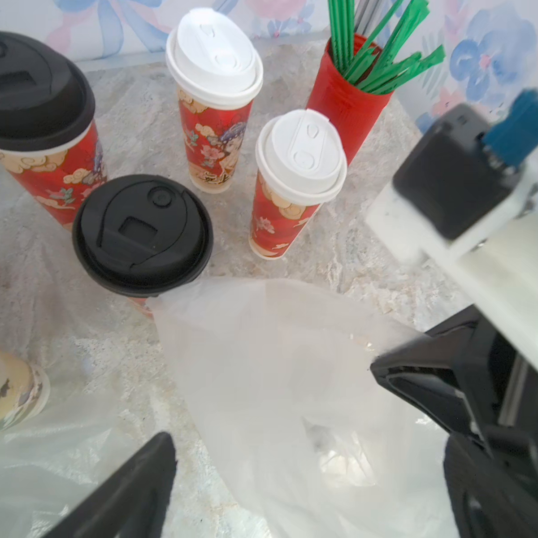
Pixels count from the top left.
From the camera's view, is it untrue that the black-lidded cup at 141,232 is not to the left of the straw cup at 349,108?
A. yes
B. no
A.
Someone named the side of the black-lidded cup at 141,232 that the straw cup at 349,108 is on and got it wrong. Which side did they name, left or right?
A. left
B. right
A.
A rangefinder aimed at the straw cup at 349,108 accidentally measured the black-lidded cup at 141,232 instead. Is the resulting reading for the straw cup at 349,108 too high or too low?
A. too high
B. too low
B.
To bring the camera into contact with one of the black-lidded cup at 141,232 or the straw cup at 349,108, which needs more travel?
A. the straw cup
B. the black-lidded cup
A.
Scanning the photo from top to bottom, do you reach the straw cup at 349,108 after the black-lidded cup at 141,232?
A. yes
B. no
B.
